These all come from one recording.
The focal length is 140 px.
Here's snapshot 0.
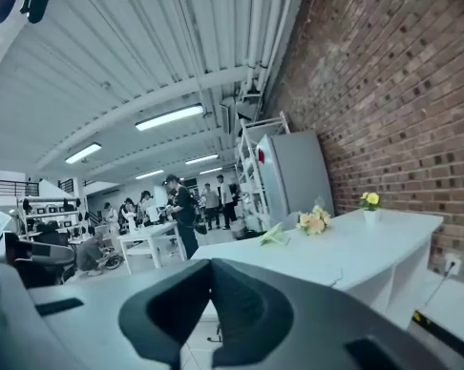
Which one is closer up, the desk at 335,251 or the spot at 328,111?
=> the desk at 335,251
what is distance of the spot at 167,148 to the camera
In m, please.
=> 3.78 meters
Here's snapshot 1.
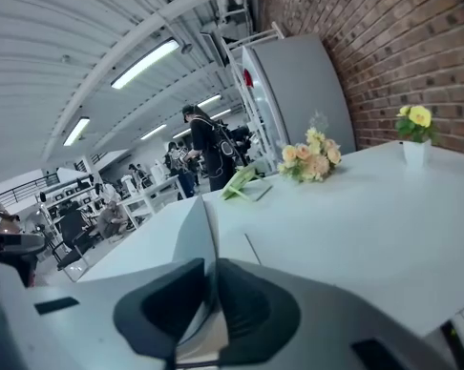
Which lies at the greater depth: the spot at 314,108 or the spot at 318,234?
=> the spot at 314,108
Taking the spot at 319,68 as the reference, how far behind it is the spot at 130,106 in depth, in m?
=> 2.20 meters
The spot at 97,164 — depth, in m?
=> 3.63 meters
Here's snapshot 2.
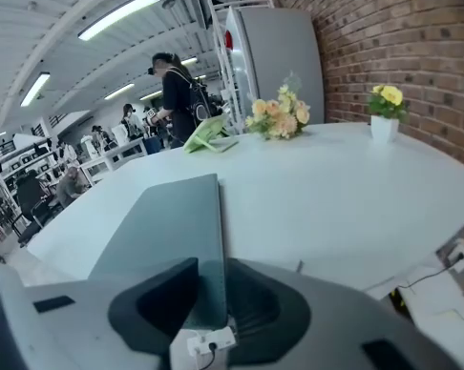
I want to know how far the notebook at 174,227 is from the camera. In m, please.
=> 0.14 meters
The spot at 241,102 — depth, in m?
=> 1.27 meters
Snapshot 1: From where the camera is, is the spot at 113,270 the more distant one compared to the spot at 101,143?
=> no
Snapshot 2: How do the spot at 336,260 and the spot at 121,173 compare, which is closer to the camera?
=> the spot at 336,260
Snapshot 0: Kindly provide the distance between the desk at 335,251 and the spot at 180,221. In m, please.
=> 2.16 meters
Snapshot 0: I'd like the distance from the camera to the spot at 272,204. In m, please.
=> 1.63 meters
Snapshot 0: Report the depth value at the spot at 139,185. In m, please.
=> 3.95 meters
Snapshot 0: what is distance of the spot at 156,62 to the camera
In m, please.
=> 1.43 meters
